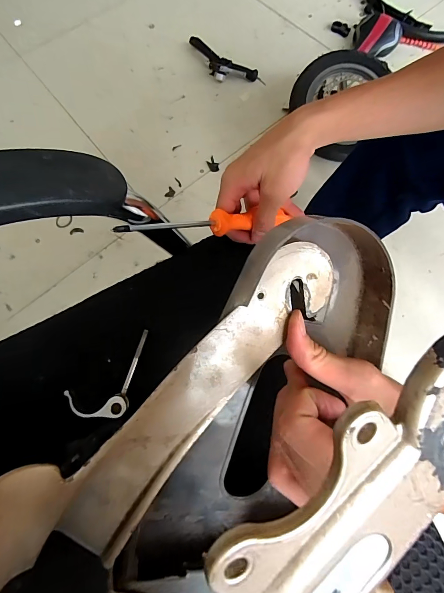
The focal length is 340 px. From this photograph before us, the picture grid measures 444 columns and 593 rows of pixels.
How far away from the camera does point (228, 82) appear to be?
0.95 meters

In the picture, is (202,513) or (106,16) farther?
(106,16)

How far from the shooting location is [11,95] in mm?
1002

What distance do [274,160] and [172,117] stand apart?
82.2 cm

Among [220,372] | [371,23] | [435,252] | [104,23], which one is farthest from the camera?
[104,23]

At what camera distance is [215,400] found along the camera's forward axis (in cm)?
23.0

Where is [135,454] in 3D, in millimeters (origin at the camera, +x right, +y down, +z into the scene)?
(-51, 88, 227)

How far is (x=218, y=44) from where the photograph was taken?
95.1 cm

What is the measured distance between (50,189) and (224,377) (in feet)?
0.50

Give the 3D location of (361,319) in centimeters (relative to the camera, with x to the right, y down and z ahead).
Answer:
(10.1, 1.3, 25.0)

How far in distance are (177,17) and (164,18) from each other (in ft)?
0.16

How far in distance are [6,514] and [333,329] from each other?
20.9 centimetres

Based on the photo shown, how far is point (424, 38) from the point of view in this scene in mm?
918

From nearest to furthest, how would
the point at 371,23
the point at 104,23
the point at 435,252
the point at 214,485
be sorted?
the point at 214,485 < the point at 435,252 < the point at 371,23 < the point at 104,23

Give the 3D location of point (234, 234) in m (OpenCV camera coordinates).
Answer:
(0.013, -0.067, 0.343)

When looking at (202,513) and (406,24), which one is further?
(406,24)

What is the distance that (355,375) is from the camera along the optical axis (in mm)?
216

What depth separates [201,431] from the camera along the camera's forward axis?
23.4 centimetres

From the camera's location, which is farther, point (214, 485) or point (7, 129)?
point (7, 129)

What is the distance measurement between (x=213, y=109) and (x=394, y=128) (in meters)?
0.81

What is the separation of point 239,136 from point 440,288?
25.75 inches

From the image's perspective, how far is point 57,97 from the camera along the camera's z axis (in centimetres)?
99.1

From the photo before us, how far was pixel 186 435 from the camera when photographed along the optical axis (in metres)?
0.23
